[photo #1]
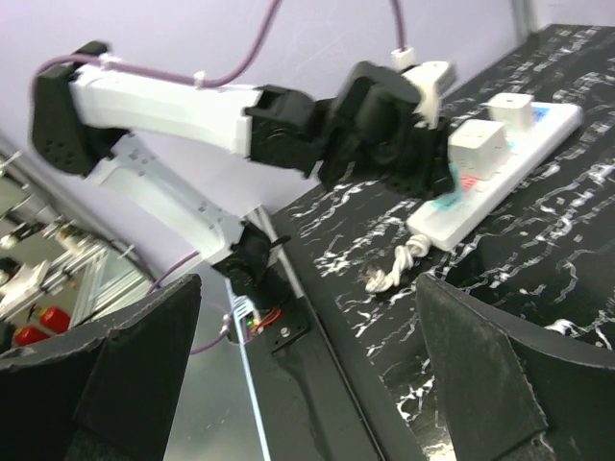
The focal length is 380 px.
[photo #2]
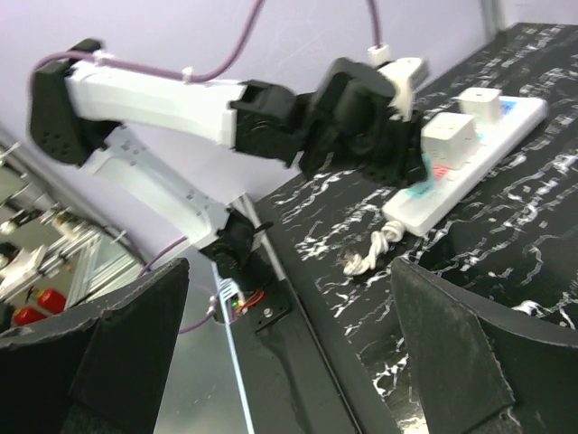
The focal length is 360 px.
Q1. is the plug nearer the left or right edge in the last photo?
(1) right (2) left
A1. 1

